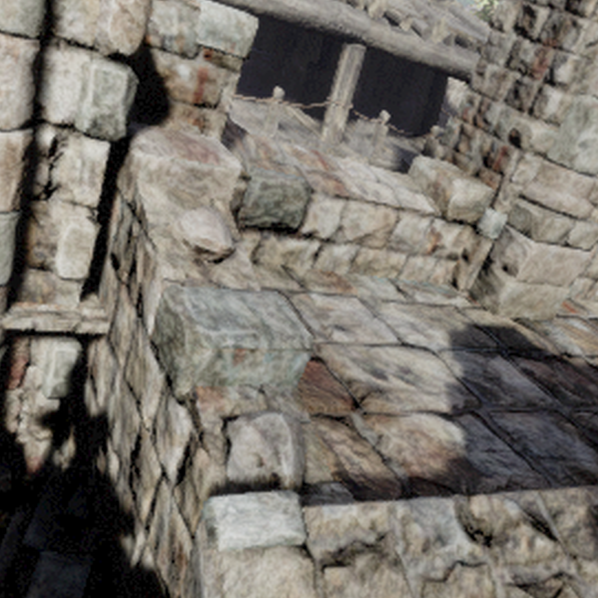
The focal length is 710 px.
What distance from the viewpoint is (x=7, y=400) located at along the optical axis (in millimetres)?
5287

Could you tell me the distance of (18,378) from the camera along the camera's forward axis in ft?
17.2

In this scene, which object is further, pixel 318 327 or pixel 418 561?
pixel 318 327

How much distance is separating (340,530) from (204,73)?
165 inches

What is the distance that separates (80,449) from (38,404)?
18.6 inches

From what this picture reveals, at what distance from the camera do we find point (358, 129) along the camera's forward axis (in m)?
15.5

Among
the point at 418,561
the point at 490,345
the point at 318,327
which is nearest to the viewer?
the point at 418,561

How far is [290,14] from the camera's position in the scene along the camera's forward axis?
1225cm

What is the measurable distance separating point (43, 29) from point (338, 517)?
3244 mm

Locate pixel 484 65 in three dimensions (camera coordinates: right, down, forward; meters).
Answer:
(2.09, -2.58, 8.25)

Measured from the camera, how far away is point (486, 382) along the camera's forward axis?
6253 mm

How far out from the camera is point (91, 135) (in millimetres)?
4620

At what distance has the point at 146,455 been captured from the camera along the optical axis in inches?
169

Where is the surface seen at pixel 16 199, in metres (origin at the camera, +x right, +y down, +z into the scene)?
(-1.73, -0.58, 4.42)

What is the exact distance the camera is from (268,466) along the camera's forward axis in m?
3.44

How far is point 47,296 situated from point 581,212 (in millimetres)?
5627

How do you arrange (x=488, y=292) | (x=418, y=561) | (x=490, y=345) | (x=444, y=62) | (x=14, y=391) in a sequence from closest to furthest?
1. (x=418, y=561)
2. (x=14, y=391)
3. (x=490, y=345)
4. (x=488, y=292)
5. (x=444, y=62)

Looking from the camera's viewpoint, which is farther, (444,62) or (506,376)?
(444,62)

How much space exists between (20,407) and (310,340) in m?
2.60

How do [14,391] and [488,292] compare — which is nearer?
[14,391]

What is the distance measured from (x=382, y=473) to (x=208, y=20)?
352 cm

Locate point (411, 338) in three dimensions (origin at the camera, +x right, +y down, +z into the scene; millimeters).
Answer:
(1053, 403, 6600)

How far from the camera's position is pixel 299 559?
90.4 inches
